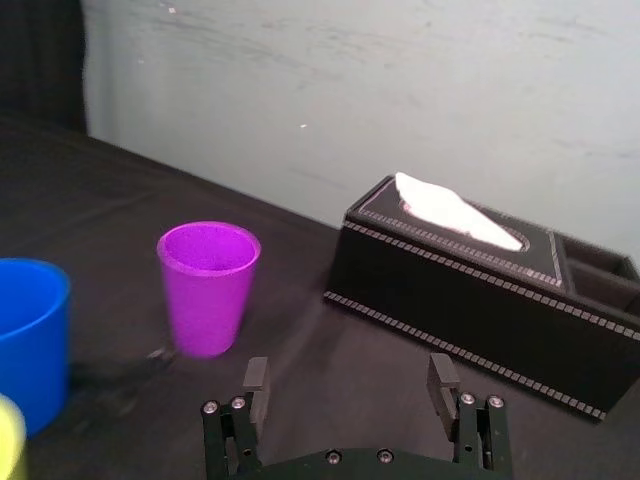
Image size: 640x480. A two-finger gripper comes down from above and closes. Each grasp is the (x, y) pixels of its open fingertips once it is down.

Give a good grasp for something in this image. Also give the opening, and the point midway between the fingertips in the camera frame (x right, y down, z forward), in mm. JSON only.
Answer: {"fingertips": [[143, 278], [269, 283]], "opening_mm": 84, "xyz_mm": [-80, 25, 274]}

